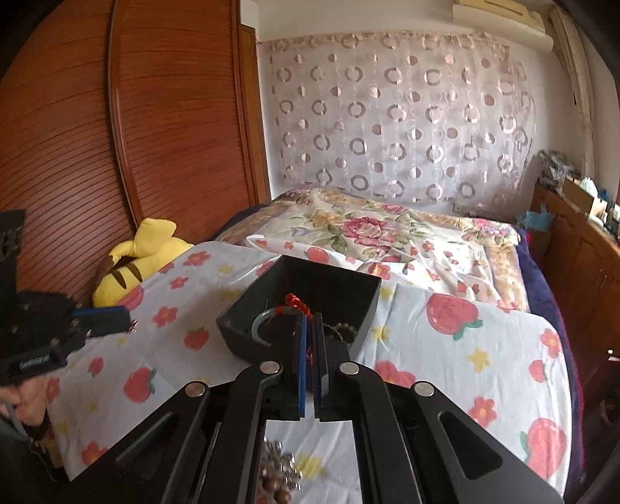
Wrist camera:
> Which one is closer to the lens, the spot at (251,274) or the spot at (413,236), in this image?
The spot at (251,274)
> what depth is the spot at (183,333) at
0.271 meters
> I'd like the distance from the camera to the spot at (342,141).
1.829 meters
> Give me the range from the camera to the spot at (240,356).
0.238 meters
> If I'm looking through this camera, how far away is the spot at (294,375)?
0.077 meters
